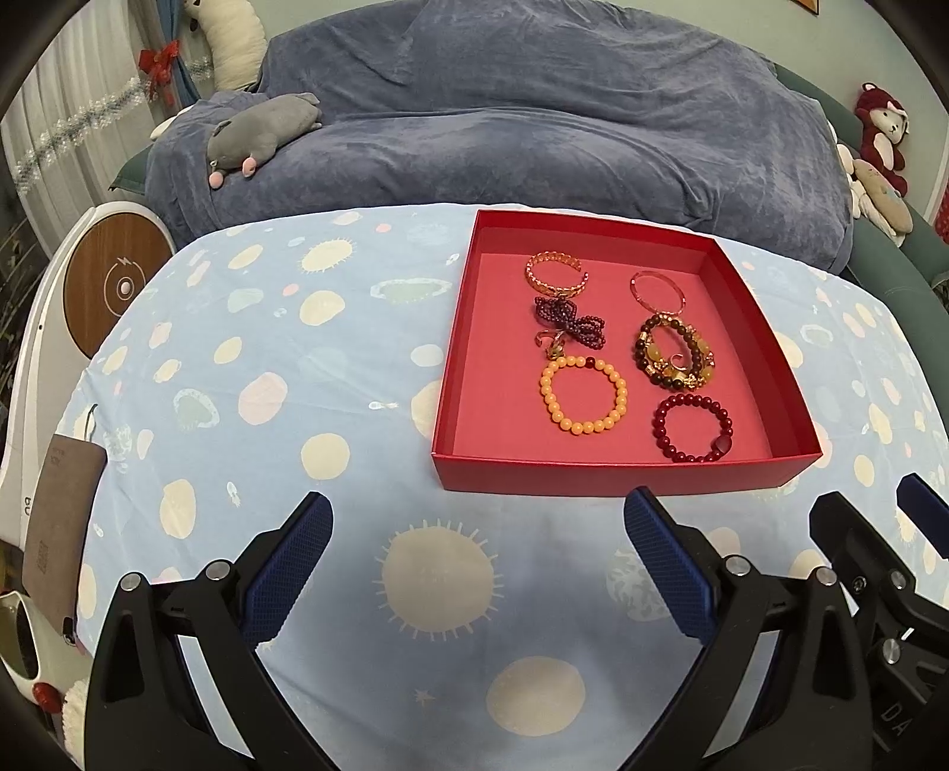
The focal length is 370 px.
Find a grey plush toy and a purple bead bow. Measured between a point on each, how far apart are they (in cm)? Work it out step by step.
Grey plush toy: at (242, 143), depth ≈ 70.2 cm
Purple bead bow: at (558, 311), depth ≈ 28.2 cm
Gap in the image plane ≈ 95.7 cm
Depth gap = 70.2 - 28.2 = 42.0 cm
Distance = √(gap in the image plane² + depth gap²) = √(95.7² + 42.0²) = 104.5 cm
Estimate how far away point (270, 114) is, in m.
0.73
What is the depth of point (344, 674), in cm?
14.1
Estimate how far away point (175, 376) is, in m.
0.27
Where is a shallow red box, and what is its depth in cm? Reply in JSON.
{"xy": [499, 440], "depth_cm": 22.4}
